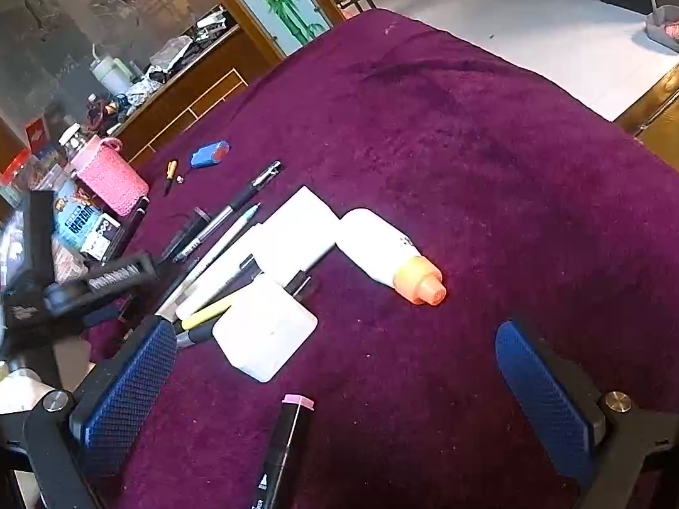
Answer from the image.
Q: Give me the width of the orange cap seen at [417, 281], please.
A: roughly 2.5 cm
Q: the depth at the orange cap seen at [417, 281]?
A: roughly 17.0 cm
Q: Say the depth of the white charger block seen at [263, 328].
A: roughly 19.5 cm
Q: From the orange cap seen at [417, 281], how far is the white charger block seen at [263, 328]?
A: roughly 8.4 cm
